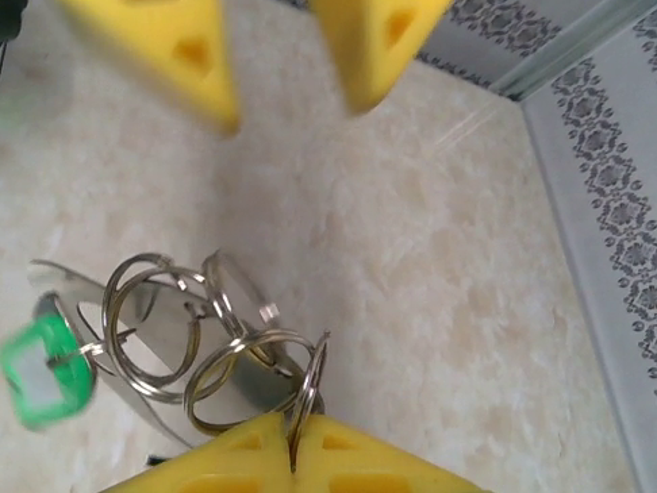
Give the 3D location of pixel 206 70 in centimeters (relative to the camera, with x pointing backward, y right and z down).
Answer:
(-8.6, -2.0, -2.9)

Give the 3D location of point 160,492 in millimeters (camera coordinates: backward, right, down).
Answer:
(-66, -21, 31)

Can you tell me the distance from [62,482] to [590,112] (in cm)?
81.6

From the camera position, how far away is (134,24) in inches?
3.07

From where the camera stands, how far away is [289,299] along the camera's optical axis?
0.47 m

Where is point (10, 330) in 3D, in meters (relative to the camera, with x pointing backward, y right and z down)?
(-0.334, -0.209, 0.055)

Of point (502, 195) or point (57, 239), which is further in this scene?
point (502, 195)

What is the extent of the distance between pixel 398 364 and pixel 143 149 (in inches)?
11.95

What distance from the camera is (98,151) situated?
419 mm

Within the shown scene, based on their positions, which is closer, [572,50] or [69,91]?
[69,91]

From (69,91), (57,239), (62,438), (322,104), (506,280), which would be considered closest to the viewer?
(62,438)

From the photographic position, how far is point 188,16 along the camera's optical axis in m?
0.08

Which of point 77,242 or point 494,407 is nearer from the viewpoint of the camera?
point 77,242

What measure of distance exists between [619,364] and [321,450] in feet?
2.44

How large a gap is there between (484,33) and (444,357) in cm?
52.0

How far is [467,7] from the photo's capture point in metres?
0.76

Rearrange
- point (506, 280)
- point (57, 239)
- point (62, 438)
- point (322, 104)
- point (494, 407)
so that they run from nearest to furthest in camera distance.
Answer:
1. point (62, 438)
2. point (57, 239)
3. point (494, 407)
4. point (322, 104)
5. point (506, 280)

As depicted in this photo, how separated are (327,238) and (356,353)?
114 mm

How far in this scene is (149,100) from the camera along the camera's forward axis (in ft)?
1.53

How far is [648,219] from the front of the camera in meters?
0.72

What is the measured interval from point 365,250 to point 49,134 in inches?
12.13

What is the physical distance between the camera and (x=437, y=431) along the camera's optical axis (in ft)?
1.66

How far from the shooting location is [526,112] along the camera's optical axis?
35.15 inches
